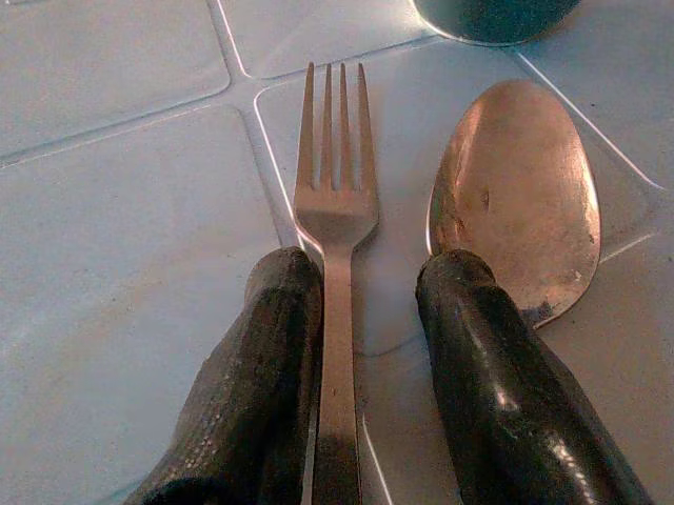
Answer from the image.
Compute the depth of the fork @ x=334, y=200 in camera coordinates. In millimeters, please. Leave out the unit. 113
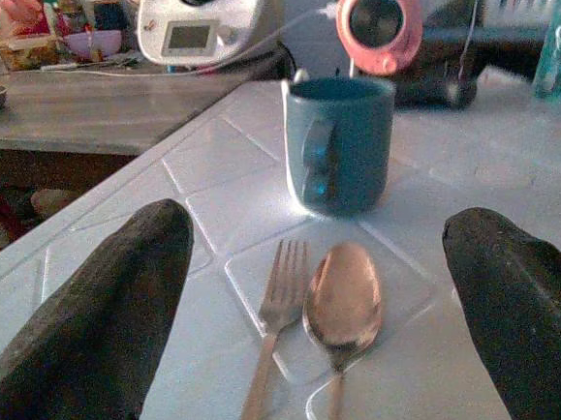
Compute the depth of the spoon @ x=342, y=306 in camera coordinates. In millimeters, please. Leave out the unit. 197
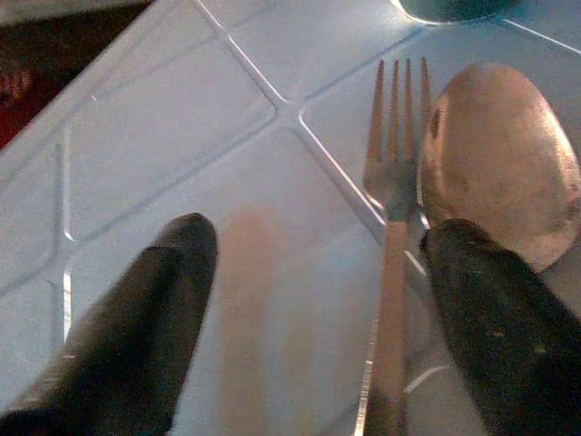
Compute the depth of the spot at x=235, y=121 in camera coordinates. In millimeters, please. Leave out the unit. 155
